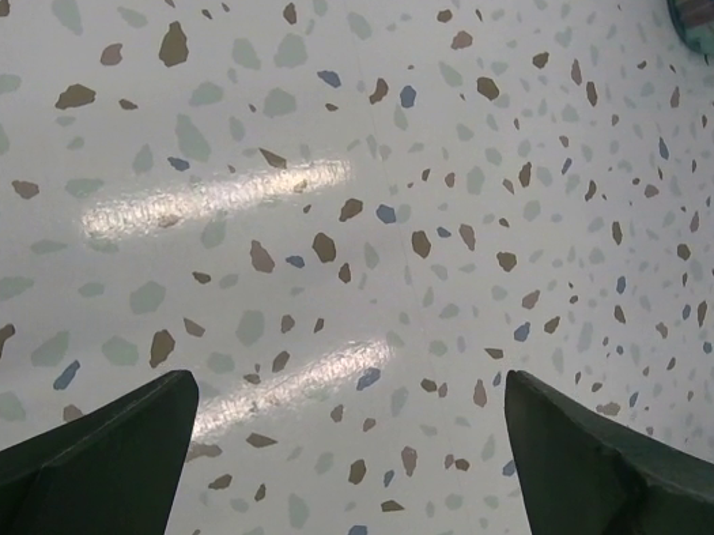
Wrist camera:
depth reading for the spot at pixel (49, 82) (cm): 26.8
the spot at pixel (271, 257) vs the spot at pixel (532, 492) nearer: spot at pixel (532, 492)
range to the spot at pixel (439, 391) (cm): 36.6
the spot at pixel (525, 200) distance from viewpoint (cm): 40.5
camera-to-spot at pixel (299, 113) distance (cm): 32.6
